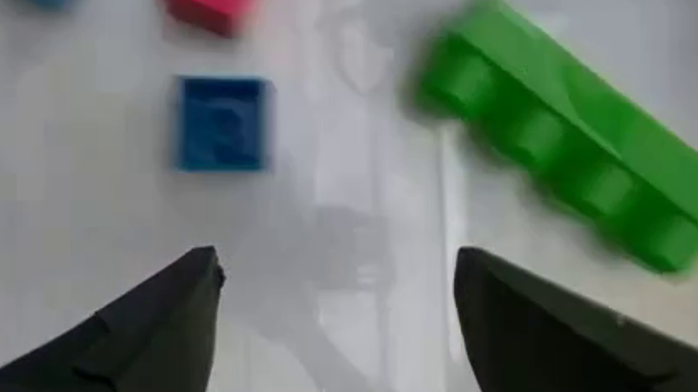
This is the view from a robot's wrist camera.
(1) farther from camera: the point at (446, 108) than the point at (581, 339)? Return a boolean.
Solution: true
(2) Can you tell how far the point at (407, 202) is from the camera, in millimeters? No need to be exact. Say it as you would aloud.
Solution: two hundred seventeen millimetres
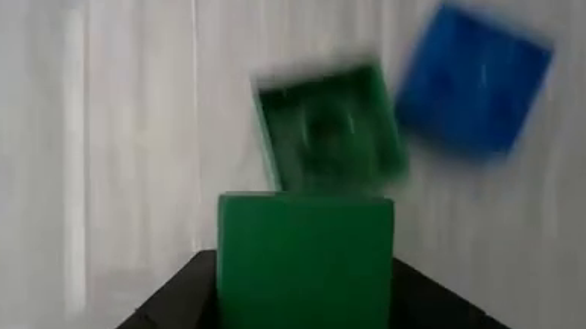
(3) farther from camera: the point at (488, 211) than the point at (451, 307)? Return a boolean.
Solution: true
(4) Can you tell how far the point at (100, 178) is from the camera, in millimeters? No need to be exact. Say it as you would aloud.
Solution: one hundred thirty-eight millimetres
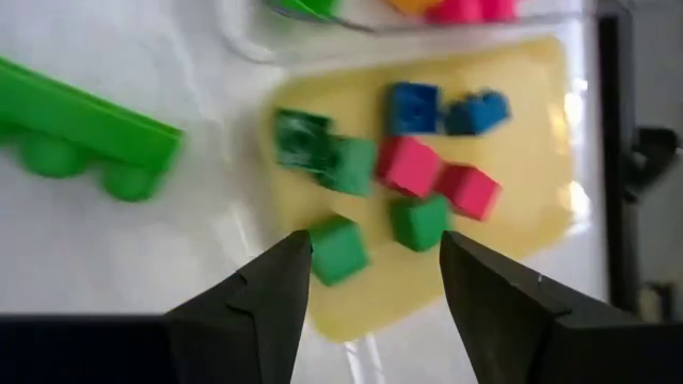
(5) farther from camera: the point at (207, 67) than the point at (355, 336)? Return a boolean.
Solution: false
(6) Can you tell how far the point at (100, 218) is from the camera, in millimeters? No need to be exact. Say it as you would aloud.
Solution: one hundred eighty-three millimetres
